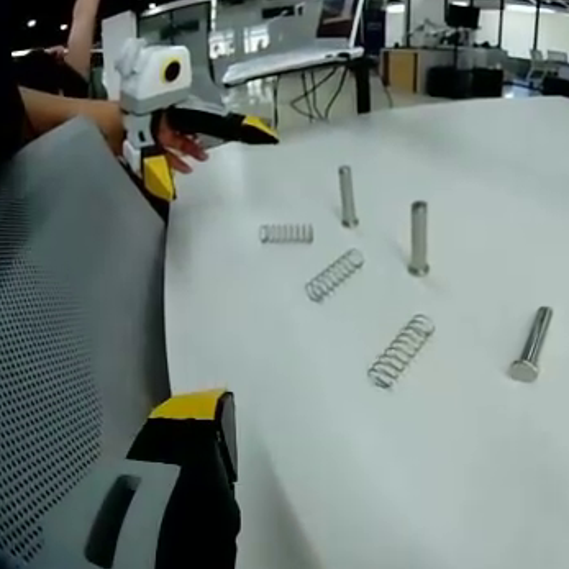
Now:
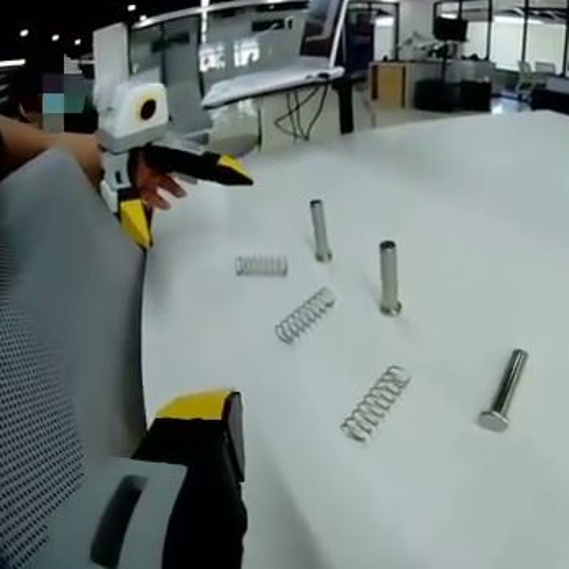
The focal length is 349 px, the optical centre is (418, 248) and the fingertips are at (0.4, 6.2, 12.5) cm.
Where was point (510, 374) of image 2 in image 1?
[538, 328]
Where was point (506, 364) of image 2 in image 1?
[533, 318]
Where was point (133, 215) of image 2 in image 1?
[157, 170]
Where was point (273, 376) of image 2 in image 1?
[299, 334]
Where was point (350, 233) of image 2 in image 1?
[374, 203]
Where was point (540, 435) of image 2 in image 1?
[567, 390]
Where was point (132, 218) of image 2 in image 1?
[155, 173]
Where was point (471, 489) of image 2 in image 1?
[501, 436]
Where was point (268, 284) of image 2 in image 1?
[293, 250]
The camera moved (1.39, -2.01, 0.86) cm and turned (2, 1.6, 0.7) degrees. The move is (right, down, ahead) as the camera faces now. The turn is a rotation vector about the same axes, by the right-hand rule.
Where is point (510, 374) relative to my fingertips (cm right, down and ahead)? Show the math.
Match in image 1: (538, 328)
Lens distortion: too large to triangulate
Estimated depth: about 20.4 cm
Right of the camera: about 5.8 cm
Down from the camera: about 7.9 cm
From the fingertips = (right, down, depth) - fingertips = (5.8, 7.9, 20.4) - (0.4, 6.2, 12.5) = (5.4, 1.7, 7.9) cm
If I closed now, would that point be between the fingertips? no
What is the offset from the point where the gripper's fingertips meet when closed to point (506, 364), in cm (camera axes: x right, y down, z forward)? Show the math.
Match in image 1: (533, 318)
Lens distortion: too large to triangulate
Estimated depth: about 22.1 cm
Right of the camera: about 5.9 cm
Down from the camera: about 7.8 cm
From the fingertips = (right, down, depth) - fingertips = (5.9, 7.8, 22.1) - (0.4, 6.2, 12.5) = (5.5, 1.6, 9.6) cm
If I closed now, would that point be between the fingertips? no
